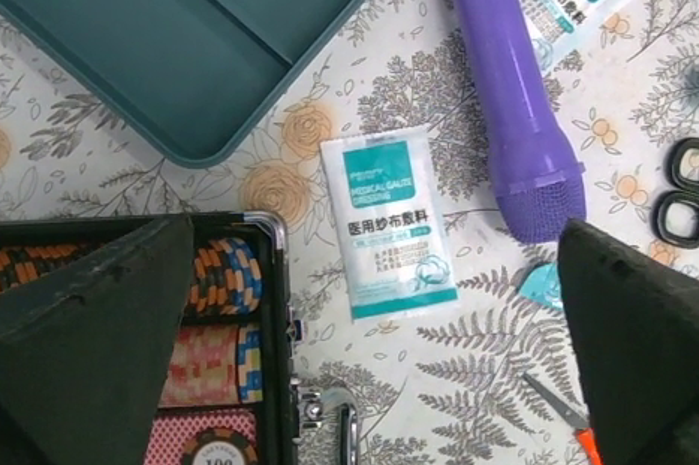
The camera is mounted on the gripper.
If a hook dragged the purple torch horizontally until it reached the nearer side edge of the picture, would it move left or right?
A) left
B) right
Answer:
B
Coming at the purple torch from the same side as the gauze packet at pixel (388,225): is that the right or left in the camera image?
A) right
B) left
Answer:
B
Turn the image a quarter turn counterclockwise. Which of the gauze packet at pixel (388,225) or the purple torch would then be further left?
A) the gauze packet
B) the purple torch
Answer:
B
